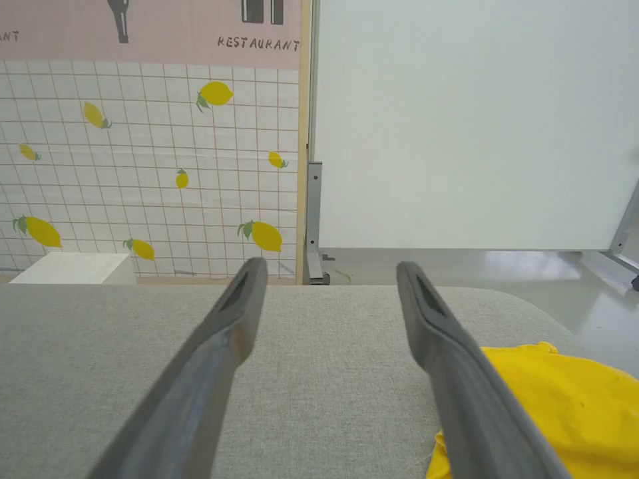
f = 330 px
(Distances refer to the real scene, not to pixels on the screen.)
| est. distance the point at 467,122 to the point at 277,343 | 90.0 centimeters |
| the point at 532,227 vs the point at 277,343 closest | the point at 277,343 |
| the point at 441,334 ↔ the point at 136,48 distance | 85.3 centimeters |
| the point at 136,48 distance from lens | 68.3 centimeters |
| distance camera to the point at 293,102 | 75.7 centimeters |
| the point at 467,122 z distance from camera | 94.5 centimeters |
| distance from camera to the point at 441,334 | 7.6 centimeters |
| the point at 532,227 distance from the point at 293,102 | 92.0 centimeters |
